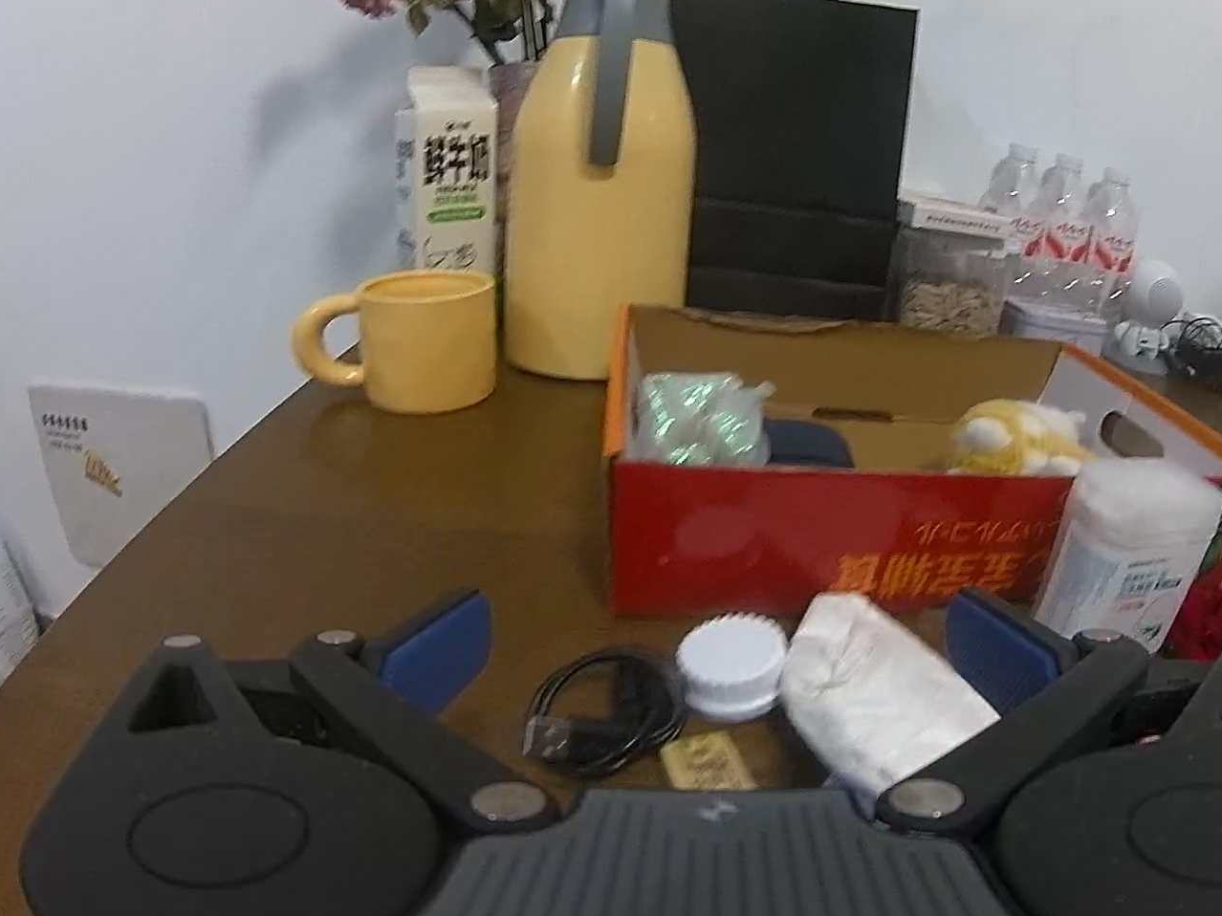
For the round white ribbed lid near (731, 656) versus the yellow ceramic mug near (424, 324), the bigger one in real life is the yellow ceramic mug.
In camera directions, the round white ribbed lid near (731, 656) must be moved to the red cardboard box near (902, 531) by 6.6cm to the right, 3.9cm up and 2.9cm forward.
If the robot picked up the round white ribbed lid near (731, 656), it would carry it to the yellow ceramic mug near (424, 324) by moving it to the left in the frame.
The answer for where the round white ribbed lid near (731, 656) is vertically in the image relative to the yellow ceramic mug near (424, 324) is down.
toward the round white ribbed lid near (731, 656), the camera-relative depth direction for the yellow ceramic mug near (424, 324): closer
